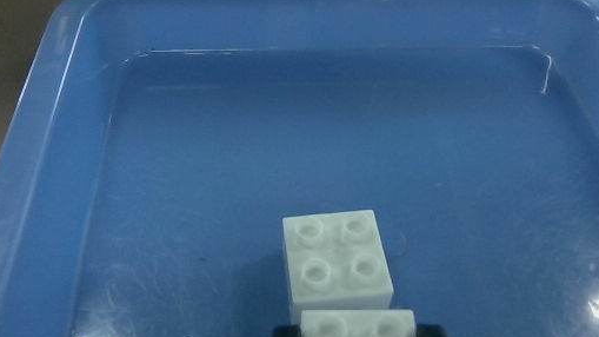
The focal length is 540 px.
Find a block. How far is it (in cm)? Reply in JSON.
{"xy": [337, 269], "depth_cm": 17.5}
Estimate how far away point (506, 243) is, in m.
0.209
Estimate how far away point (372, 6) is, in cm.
27.0
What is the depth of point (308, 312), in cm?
15.2
